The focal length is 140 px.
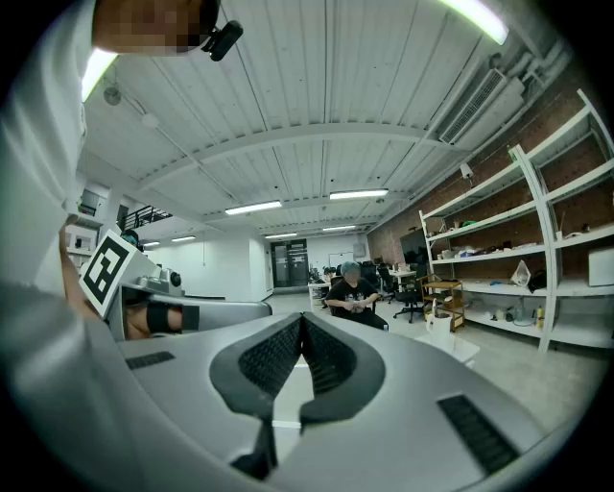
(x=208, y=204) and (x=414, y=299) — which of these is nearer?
(x=414, y=299)

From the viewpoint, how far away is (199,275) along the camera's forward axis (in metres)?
4.434

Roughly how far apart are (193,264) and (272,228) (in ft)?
10.653

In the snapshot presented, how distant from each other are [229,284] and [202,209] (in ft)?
8.441

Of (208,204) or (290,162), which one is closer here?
(290,162)

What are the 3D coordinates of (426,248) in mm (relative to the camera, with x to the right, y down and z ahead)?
(2514, 108, 2458)

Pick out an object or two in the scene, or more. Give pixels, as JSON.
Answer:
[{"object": "kettle", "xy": [438, 323]}]

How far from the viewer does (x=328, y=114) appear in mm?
1373

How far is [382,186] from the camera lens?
3121 mm

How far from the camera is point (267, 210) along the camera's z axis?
3605mm

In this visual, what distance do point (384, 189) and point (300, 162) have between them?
66.38 inches

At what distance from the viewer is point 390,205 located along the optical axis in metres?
4.227

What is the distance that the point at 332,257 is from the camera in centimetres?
518.4

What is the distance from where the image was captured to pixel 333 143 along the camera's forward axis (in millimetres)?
1852

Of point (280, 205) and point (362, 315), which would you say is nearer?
point (362, 315)

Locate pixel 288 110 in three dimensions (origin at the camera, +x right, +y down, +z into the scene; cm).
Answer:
(-17.7, -149.9, 128.8)

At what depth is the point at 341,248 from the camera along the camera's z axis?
17.120 feet

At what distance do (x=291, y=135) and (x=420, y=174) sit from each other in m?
2.970
